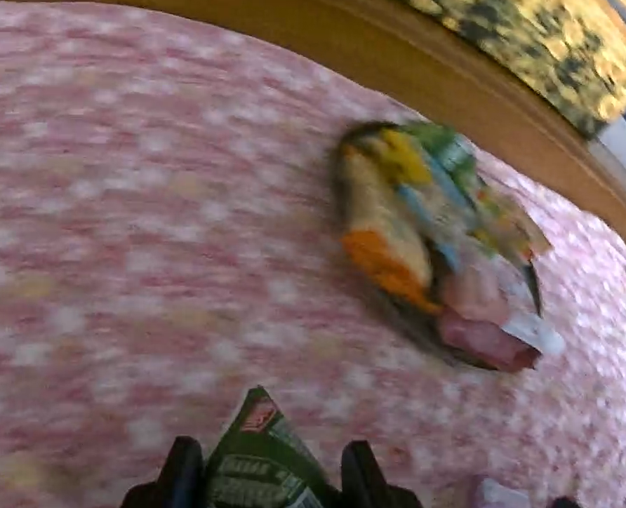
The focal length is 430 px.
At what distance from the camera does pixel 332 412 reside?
0.17m

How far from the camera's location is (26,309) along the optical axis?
5.00 inches

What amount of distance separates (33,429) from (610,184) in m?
0.50

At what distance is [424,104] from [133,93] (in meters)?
0.20

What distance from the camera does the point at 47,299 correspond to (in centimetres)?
13.3

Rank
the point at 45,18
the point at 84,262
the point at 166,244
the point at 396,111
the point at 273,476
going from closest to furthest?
the point at 273,476 < the point at 84,262 < the point at 166,244 < the point at 45,18 < the point at 396,111

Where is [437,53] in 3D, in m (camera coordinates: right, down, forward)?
(0.088, -0.143, 0.270)

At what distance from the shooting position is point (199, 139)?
209 millimetres

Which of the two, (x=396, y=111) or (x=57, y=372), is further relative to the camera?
(x=396, y=111)

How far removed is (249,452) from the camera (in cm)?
10.0

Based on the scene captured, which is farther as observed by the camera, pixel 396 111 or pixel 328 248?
pixel 396 111

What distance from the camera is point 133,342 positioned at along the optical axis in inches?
5.54

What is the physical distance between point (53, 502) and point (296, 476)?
0.08 m

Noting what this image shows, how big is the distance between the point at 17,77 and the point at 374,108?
0.734ft

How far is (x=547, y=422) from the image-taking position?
234 mm

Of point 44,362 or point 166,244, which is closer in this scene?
point 44,362

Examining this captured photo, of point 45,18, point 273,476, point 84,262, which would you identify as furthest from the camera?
point 45,18

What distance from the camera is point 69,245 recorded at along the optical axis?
0.15m

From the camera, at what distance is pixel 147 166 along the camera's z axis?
0.616 ft

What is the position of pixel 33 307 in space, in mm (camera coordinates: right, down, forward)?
(-99, 15, 129)

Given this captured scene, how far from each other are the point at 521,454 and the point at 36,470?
0.24 m

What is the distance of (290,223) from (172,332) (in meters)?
0.08

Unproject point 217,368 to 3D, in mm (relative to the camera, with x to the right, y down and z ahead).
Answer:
(-35, 42, 151)
